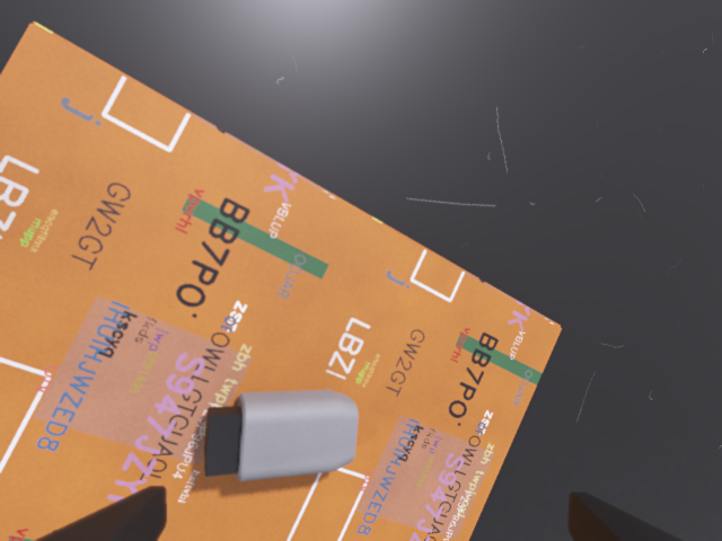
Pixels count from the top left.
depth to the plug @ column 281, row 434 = 0.13 m
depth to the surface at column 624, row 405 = 0.22 m
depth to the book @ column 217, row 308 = 0.13 m
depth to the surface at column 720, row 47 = 0.22 m
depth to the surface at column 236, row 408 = 0.13 m
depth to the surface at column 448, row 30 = 0.17 m
